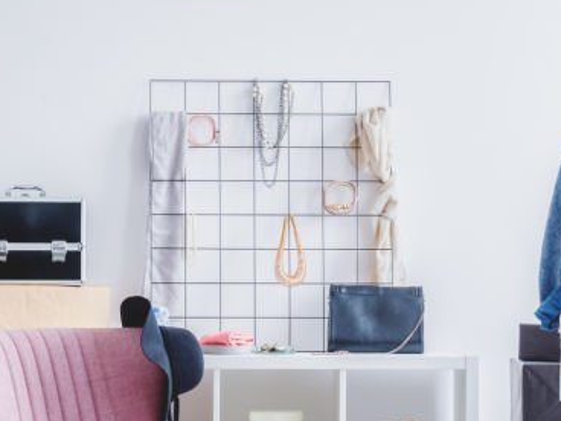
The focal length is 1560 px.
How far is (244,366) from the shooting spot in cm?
479

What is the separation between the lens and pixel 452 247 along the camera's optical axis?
522cm

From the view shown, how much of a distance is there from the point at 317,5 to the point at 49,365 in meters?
1.59

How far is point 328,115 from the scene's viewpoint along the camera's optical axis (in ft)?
17.3

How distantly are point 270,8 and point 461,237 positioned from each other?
1.00 m

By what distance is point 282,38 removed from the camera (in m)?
5.29

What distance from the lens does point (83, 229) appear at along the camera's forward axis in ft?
16.1

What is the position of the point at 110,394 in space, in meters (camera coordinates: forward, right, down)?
(4.56, -0.50, 0.54)

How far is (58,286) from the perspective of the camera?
485 cm

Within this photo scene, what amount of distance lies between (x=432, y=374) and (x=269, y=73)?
115 cm

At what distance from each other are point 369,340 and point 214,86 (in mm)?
1015

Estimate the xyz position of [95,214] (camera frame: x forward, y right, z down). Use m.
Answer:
(5.23, -0.62, 0.01)

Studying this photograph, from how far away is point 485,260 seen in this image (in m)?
5.21

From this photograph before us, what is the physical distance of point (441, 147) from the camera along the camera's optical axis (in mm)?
5252

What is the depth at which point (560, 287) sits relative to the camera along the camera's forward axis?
13.3 ft

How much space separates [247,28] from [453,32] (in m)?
0.69

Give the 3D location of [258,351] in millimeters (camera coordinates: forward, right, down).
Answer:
(5008, -71, 453)

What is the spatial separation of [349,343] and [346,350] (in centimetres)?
2
